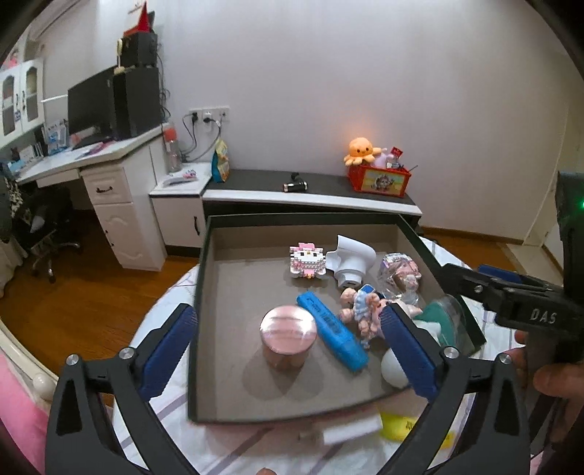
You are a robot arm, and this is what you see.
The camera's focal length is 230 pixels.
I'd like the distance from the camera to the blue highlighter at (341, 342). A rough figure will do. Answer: 19 cm.
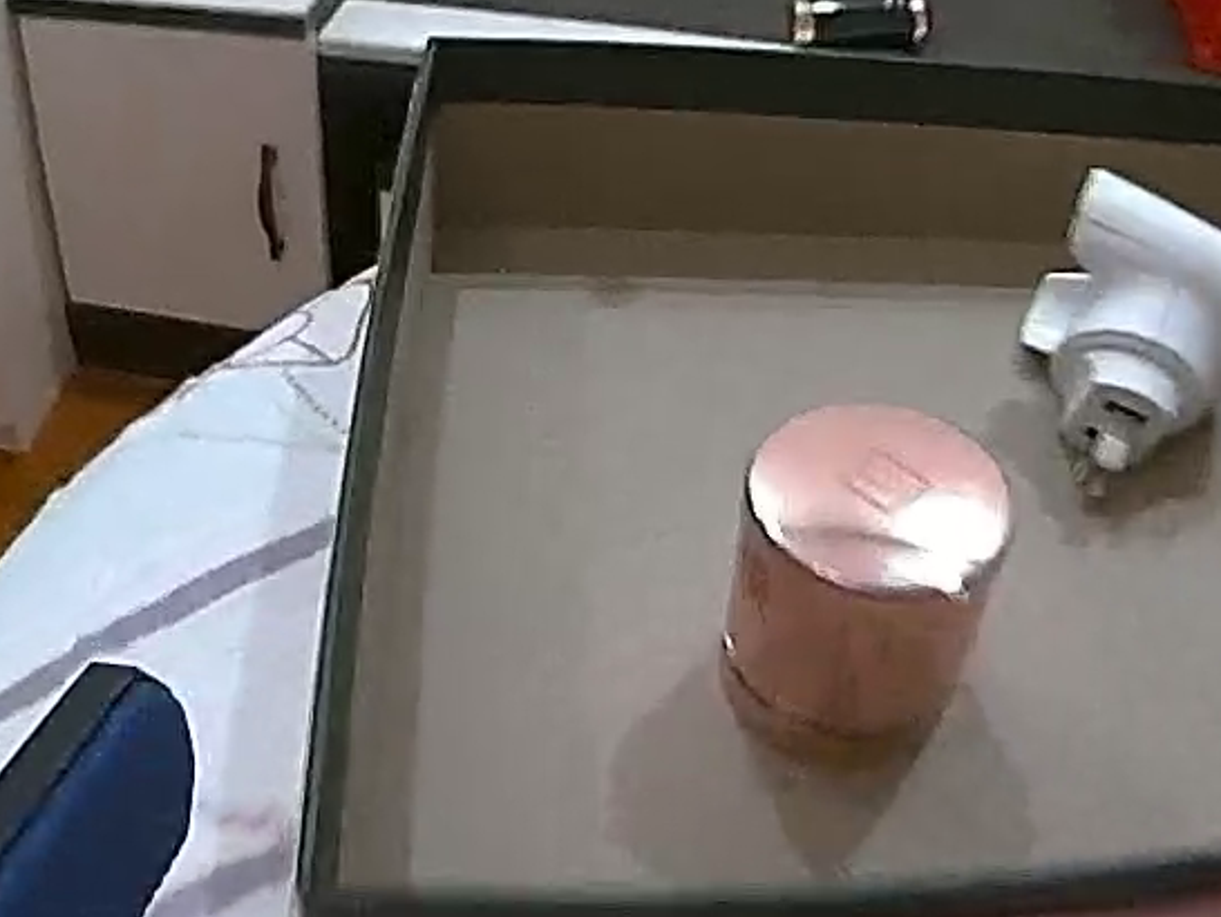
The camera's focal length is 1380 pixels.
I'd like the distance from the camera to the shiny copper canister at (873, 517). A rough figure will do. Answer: 22 cm.
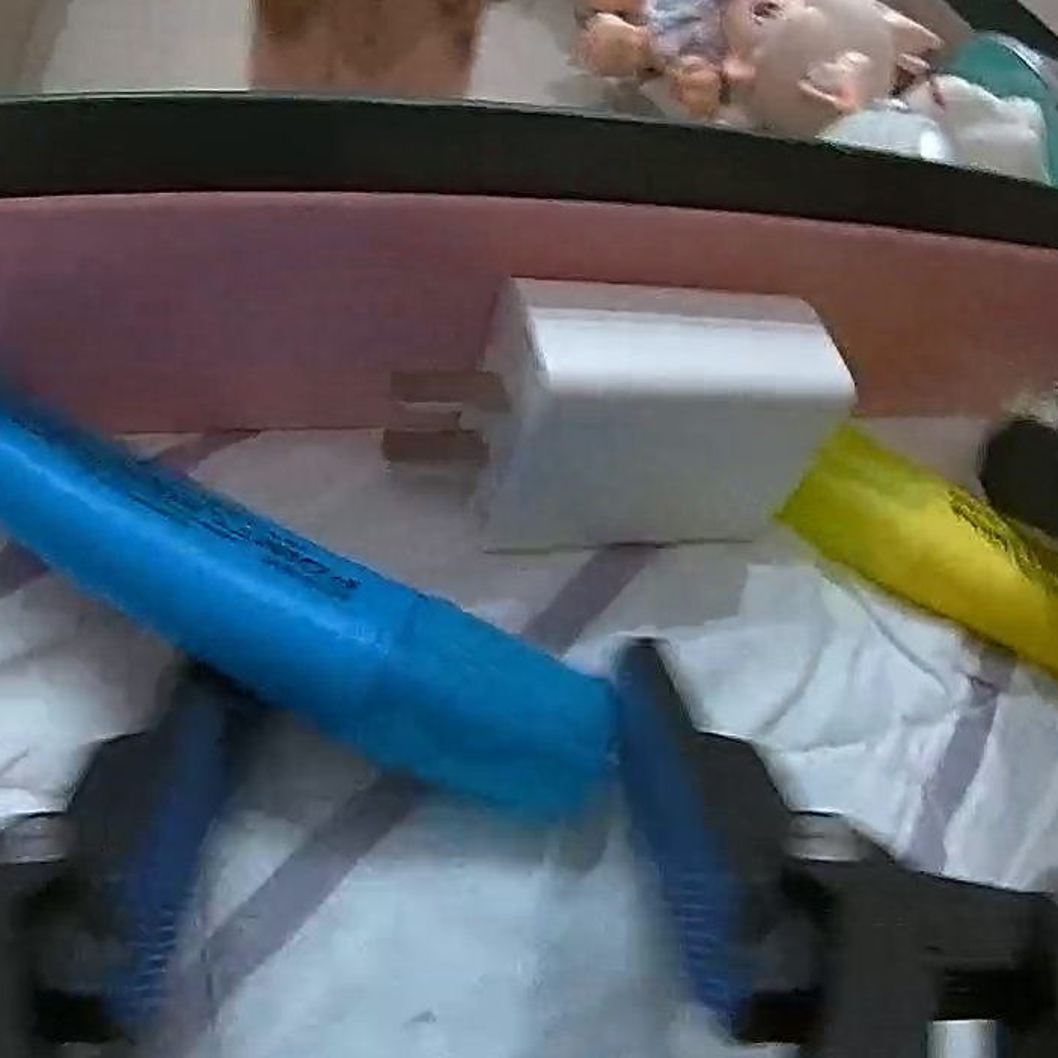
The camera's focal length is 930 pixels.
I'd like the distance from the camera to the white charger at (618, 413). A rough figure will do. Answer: 12 cm.
